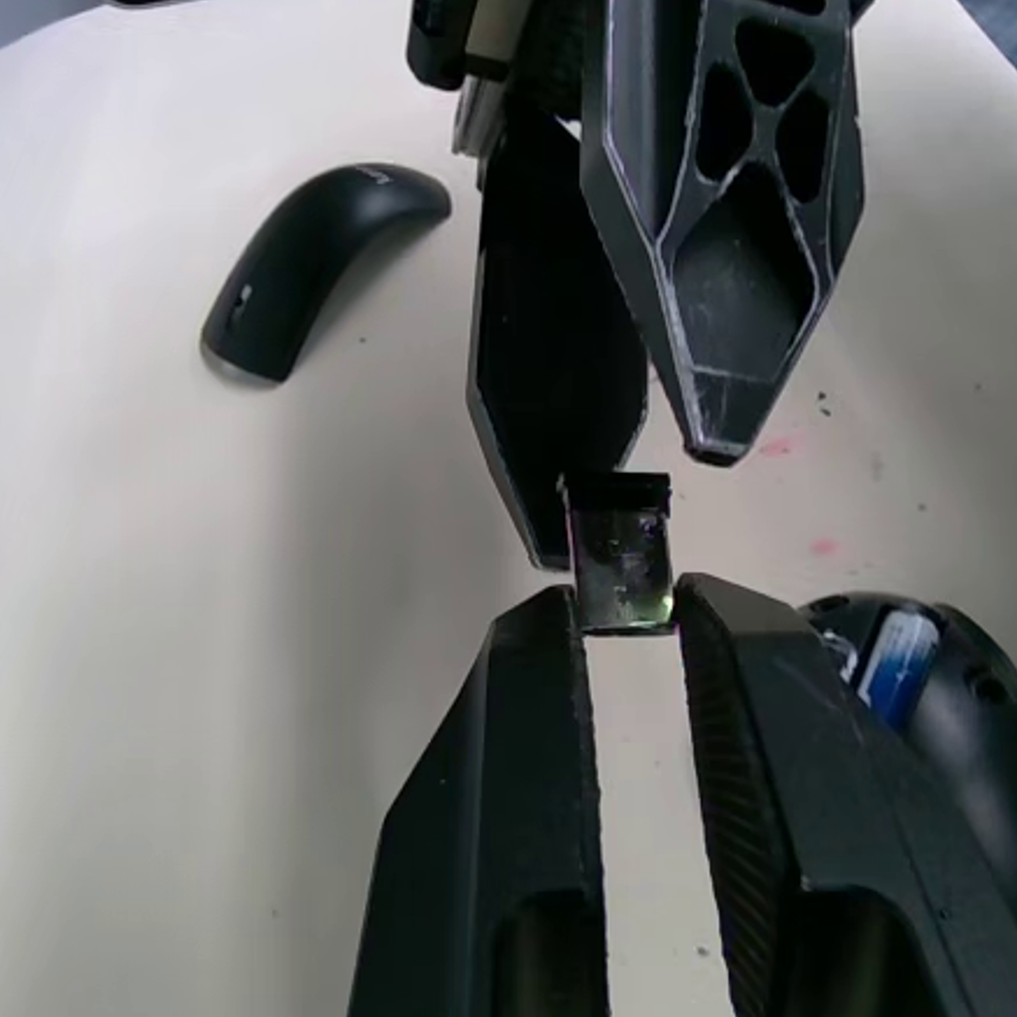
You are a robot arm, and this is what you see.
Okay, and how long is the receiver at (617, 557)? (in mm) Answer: approx. 18 millimetres
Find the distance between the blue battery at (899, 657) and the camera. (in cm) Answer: approx. 19.6 centimetres
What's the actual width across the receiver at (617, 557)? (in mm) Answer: approx. 11 millimetres
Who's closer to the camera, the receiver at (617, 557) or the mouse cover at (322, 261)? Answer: the receiver
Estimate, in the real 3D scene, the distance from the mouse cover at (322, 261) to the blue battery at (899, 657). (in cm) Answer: approx. 25.0 centimetres
